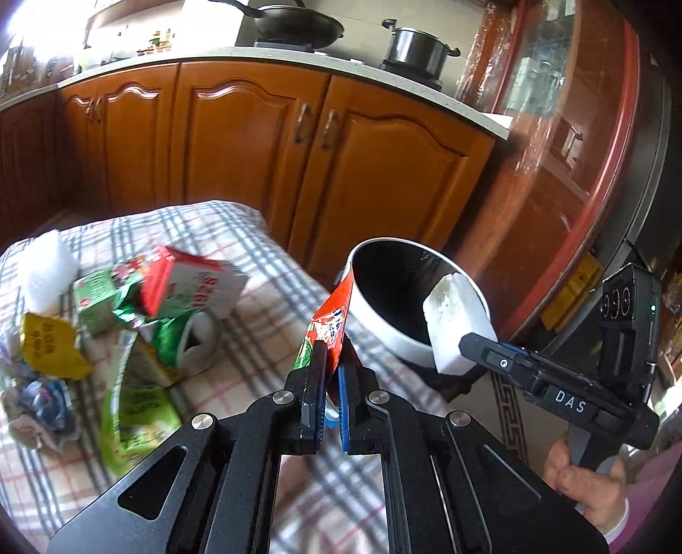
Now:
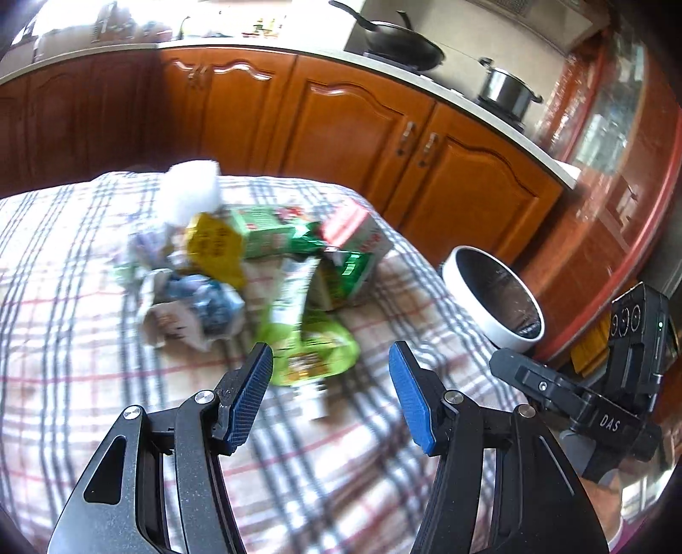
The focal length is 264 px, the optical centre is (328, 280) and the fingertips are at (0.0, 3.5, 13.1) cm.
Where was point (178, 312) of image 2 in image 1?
[29, 423]
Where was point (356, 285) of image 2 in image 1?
[178, 356]
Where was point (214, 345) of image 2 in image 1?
[66, 446]
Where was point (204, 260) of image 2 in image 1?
[42, 360]
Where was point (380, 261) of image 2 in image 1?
[240, 298]
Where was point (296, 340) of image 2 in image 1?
[118, 442]
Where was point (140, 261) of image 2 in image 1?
[4, 371]
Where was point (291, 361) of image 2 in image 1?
[124, 460]
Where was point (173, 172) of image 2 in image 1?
[26, 252]
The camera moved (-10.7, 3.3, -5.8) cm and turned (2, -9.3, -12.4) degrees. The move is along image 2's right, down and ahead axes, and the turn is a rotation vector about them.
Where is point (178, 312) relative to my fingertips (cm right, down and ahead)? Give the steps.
In image 1: (29, 423)
Lens distortion: too large to triangulate
Depth by eye ≈ 14.7 cm
Right of the camera ≈ -9.5 cm
Down from the camera ≈ 2.0 cm
From the fingertips = (right, down, depth) - fingertips = (-9.5, 2.0, 14.7) - (0.0, 3.5, 13.1) = (-9.5, -1.5, 1.6) cm
Would closing now pinch that exact spot? no
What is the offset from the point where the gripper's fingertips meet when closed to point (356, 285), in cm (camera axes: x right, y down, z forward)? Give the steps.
In image 1: (178, 356)
Lens distortion: too large to triangulate
Depth by eye ≈ 21.8 cm
Right of the camera = (x - centre x) * depth / focal length = (356 - 328) * 21.8 / 264 = 2.3 cm
Down from the camera = (y - centre y) * depth / focal length = (285 - 280) * 21.8 / 264 = 0.4 cm
From the fingertips = (right, down, depth) - fingertips = (2.3, 0.4, 21.8) - (0.0, 3.5, 13.1) = (2.3, -3.1, 8.7) cm
Would closing now pinch that exact spot? no
